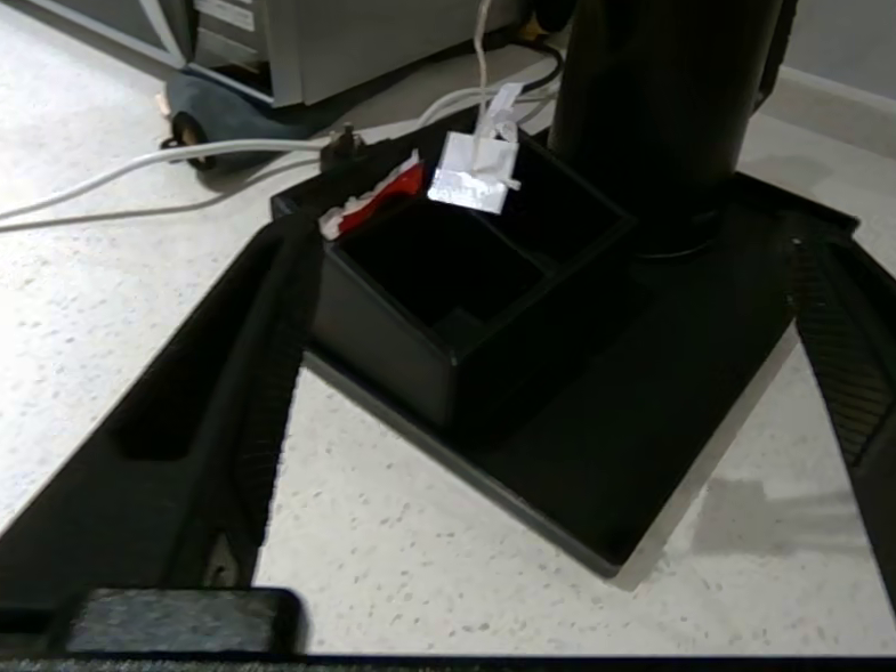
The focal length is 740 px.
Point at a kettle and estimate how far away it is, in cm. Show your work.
Pixel: (671, 79)
Endpoints: (574, 23), (759, 93)
Apparent span = √((759 - 574)² + (93 - 23)²) = 198 px
True span ≈ 12.0 cm
Distance from the camera = focal length · true span / apparent span = 740 · 12.0 / 198 = 44.8 cm
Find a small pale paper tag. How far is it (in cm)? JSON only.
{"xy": [474, 171], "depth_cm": 40.6}
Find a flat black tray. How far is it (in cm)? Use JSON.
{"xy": [671, 443], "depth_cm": 36.0}
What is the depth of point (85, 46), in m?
0.685
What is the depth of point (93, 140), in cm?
55.7
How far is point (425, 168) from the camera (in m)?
0.396
